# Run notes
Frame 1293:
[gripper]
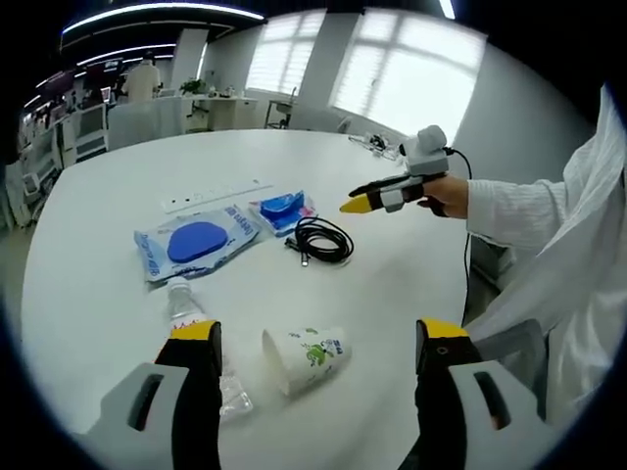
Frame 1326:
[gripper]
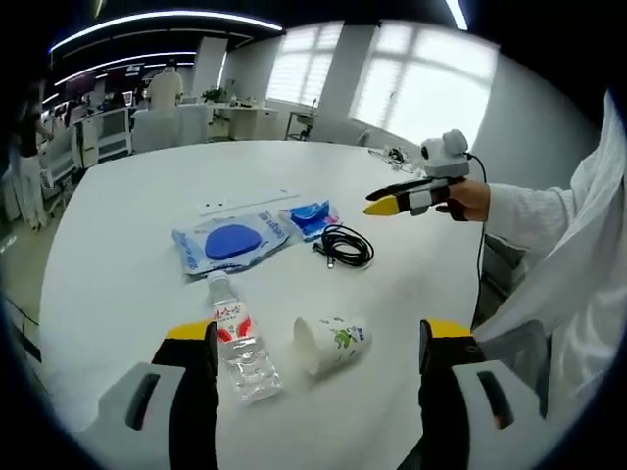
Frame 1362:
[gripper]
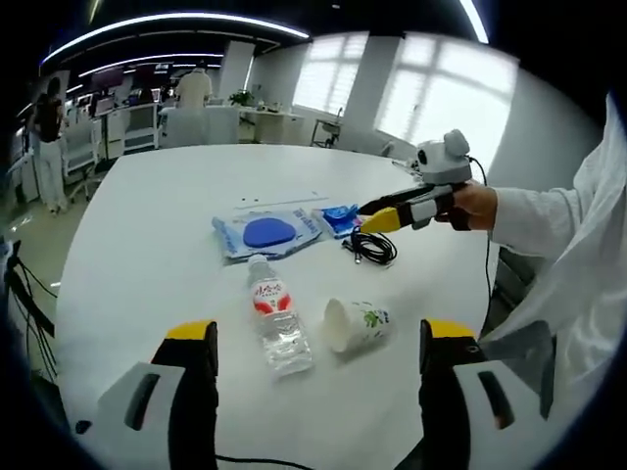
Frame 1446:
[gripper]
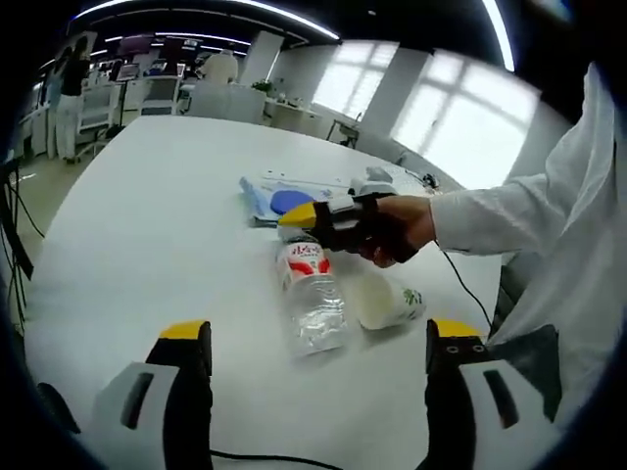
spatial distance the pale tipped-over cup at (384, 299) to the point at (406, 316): 4 centimeters
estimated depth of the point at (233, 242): 27 centimeters
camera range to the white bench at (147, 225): 21 centimeters
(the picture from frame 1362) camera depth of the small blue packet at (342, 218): 51 centimeters
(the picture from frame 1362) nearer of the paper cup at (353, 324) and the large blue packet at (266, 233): the paper cup
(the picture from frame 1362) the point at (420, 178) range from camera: 140 centimeters
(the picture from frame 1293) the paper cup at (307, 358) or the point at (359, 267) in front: the paper cup at (307, 358)
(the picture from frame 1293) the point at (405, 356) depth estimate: 25 centimeters
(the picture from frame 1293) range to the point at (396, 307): 33 centimeters
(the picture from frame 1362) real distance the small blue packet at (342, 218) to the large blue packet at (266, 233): 20 centimeters
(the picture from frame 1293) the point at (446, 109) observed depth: 164 centimeters
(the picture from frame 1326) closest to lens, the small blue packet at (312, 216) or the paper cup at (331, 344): the paper cup
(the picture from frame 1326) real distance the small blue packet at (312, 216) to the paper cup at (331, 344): 31 centimeters
